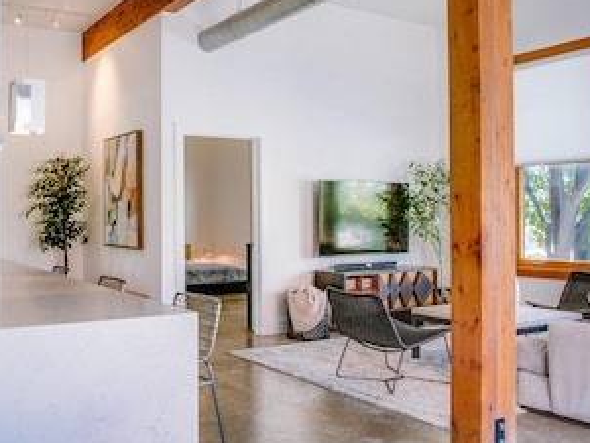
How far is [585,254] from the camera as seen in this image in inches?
286

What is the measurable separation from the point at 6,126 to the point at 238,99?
140 inches

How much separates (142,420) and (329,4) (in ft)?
21.0

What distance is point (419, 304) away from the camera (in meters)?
7.66

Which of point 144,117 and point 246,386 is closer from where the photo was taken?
point 246,386

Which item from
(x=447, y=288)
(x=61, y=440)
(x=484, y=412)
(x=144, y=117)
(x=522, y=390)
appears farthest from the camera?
(x=447, y=288)

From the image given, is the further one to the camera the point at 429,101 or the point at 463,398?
the point at 429,101

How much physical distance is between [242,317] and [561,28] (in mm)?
4653

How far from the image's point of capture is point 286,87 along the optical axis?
7221 mm

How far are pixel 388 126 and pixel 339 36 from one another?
1265 mm

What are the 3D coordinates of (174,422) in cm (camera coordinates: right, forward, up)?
(-41, 211, -67)

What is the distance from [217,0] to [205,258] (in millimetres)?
4645

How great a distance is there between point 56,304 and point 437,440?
2.43 metres

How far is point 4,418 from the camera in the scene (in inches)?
69.2

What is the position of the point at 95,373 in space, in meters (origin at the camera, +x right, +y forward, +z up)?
(-0.63, 1.93, -0.48)

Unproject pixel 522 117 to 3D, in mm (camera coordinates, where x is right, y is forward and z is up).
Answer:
(2453, 7816, 1164)

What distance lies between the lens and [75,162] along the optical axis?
24.7 feet

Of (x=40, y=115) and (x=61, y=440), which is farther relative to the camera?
(x=40, y=115)

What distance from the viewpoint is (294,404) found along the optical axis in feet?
14.3

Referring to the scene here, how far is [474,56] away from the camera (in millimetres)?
3342

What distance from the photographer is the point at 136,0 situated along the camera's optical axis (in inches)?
263

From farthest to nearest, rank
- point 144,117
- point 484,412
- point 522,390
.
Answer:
point 144,117 > point 522,390 > point 484,412

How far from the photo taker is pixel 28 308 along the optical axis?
2.14 metres
